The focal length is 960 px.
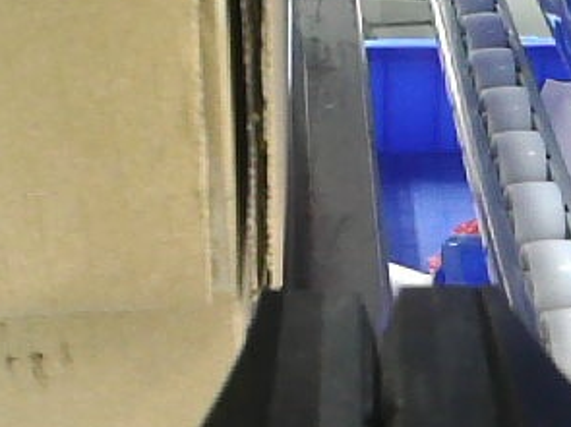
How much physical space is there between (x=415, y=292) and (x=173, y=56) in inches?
2.87

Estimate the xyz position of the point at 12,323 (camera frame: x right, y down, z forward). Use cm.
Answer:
(-5.7, 2.3, 21.3)

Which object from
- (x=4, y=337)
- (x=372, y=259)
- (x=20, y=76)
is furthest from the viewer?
(x=372, y=259)

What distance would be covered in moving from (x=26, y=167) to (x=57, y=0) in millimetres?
33

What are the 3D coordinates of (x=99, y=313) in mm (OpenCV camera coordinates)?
(-38, 20, 207)

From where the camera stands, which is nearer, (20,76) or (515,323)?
(515,323)

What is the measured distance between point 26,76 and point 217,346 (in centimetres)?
8.7

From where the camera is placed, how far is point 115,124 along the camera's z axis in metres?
0.17

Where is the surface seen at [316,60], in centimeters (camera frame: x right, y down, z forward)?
(1.4, -7.2, 44.6)

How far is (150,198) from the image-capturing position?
17.8 cm

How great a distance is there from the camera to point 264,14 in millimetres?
161

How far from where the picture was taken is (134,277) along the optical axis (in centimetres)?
19.1

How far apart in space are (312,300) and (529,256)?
308 millimetres

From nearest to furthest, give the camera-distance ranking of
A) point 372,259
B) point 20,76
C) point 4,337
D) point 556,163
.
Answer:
point 20,76
point 4,337
point 372,259
point 556,163

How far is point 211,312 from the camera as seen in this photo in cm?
21.2

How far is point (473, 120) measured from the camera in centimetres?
48.6

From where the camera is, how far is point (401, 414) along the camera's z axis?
8.9 centimetres

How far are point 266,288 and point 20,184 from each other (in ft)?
0.18

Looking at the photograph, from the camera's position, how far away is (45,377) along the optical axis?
8.95 inches

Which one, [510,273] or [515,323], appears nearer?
[515,323]

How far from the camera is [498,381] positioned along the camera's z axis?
0.296 feet

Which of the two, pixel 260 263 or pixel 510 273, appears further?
pixel 510 273
